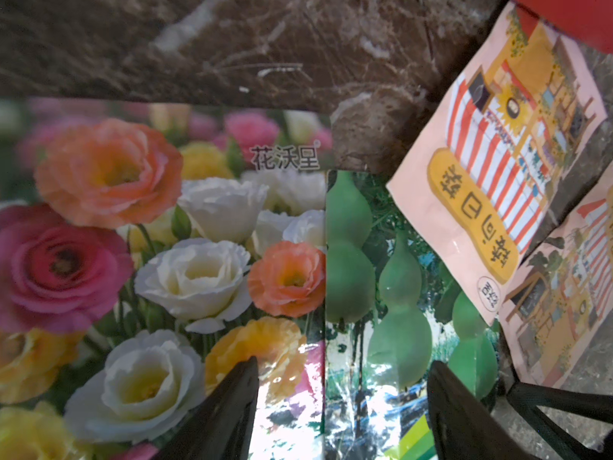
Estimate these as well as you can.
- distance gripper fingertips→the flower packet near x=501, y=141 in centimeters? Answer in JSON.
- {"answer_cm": 14.0}
